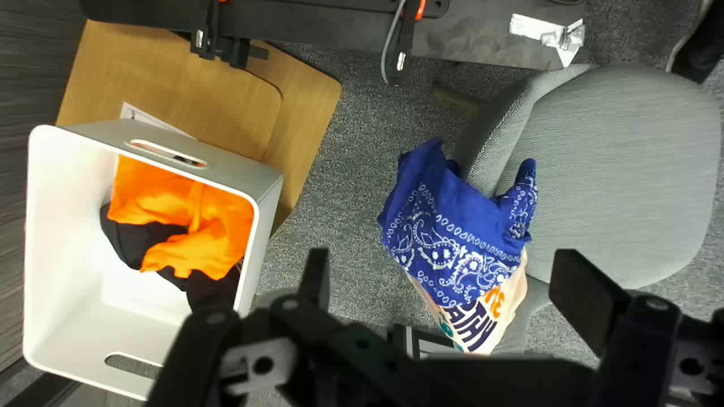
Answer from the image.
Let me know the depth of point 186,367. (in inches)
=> 3.5 in
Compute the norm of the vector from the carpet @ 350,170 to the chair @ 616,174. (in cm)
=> 77.8 cm
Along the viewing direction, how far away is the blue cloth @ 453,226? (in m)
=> 0.515 m
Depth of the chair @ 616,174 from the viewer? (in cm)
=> 75.0 cm
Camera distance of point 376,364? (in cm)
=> 8.5 cm
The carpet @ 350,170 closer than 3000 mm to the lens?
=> Yes
